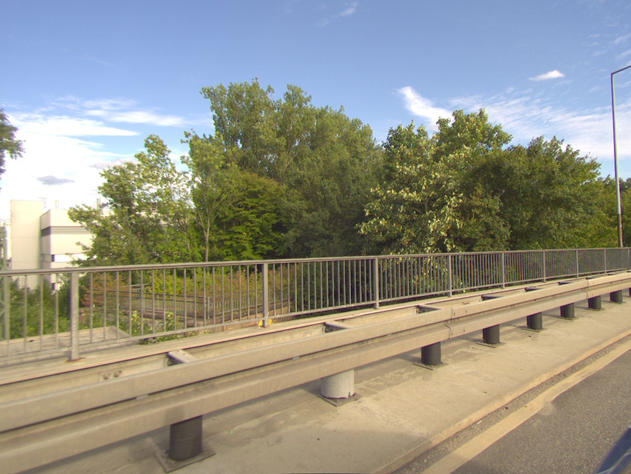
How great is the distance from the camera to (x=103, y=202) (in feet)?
107

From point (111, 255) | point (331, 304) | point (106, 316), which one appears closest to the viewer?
point (106, 316)

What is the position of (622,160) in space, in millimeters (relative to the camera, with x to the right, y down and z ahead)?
(13375, -3203, 16655)

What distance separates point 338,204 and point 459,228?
686 inches

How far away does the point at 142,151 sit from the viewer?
103 ft

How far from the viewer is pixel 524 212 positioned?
18.4m

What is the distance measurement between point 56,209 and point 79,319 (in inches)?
2733

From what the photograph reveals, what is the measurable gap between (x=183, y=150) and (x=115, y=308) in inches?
676

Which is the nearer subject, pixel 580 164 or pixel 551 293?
pixel 551 293

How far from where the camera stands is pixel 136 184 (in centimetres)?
2999

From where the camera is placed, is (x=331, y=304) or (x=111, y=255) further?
(x=111, y=255)

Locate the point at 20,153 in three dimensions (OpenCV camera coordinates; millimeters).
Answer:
(-54729, -14814, 74026)

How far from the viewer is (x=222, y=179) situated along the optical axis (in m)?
34.2

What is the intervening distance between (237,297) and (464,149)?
13.5m

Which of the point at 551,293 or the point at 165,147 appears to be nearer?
the point at 551,293

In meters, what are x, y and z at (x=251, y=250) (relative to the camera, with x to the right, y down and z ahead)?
(-5.83, 1.20, 35.77)

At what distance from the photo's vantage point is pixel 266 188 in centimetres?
3887

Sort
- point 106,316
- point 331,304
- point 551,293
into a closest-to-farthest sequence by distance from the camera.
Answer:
point 551,293
point 106,316
point 331,304

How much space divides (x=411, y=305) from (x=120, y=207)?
2466 cm

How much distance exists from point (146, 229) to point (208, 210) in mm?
5373

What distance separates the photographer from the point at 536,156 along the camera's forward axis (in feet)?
70.7

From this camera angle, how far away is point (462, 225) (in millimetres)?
16960

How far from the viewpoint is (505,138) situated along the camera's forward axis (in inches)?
945
